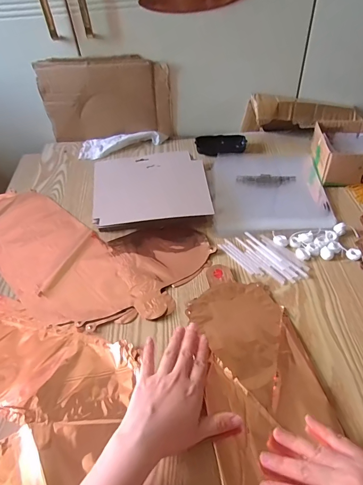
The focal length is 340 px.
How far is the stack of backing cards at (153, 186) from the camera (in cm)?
62.9
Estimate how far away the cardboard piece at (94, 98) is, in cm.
73.4
